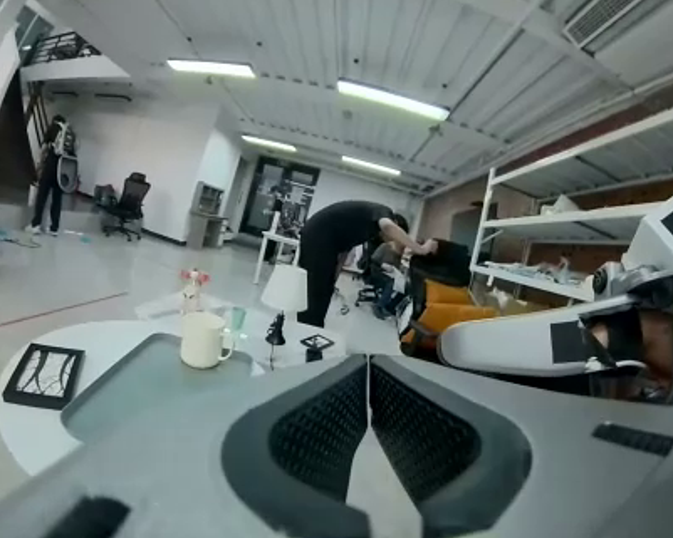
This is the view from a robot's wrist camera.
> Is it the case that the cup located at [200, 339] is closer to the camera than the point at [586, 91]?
Yes
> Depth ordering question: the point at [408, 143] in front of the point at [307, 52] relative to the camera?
No
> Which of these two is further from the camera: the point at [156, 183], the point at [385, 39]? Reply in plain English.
The point at [156, 183] is more distant.
